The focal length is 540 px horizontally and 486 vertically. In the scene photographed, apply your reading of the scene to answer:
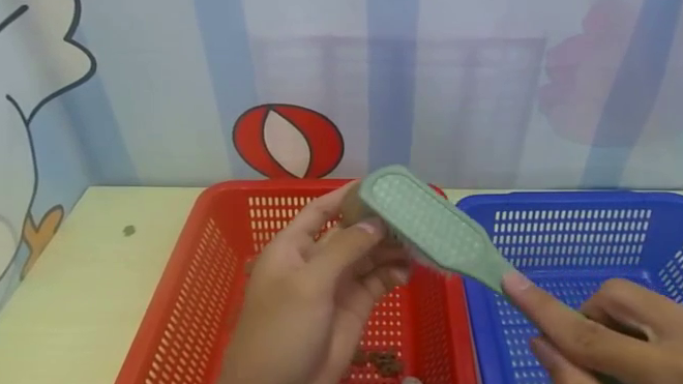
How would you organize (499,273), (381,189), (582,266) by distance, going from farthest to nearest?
(582,266)
(381,189)
(499,273)

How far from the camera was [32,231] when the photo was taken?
0.646m

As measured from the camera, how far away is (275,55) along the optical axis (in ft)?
1.942

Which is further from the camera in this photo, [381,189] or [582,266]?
[582,266]

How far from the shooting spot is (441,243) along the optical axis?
29.0cm

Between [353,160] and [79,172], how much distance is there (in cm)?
35.0

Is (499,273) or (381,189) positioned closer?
(499,273)

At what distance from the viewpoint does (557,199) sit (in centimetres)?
55.5

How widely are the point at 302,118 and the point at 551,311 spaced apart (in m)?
0.461

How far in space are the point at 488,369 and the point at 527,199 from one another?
0.206 m

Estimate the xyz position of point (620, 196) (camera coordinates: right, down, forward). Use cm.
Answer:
(29.6, 0.6, 55.4)

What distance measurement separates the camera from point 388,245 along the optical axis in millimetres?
338

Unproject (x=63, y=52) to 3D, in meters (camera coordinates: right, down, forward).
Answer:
(-0.311, -0.173, 0.605)

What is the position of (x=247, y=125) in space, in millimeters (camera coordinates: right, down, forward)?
(-116, -92, 667)

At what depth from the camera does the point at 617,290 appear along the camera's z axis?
25.0cm

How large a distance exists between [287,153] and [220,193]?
0.434 ft

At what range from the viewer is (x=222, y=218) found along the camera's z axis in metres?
0.591

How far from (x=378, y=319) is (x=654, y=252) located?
31.2cm

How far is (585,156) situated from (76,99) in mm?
642

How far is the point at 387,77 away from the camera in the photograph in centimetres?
60.0

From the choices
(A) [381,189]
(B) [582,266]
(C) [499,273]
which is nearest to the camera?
(C) [499,273]

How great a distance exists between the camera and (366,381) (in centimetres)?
52.4
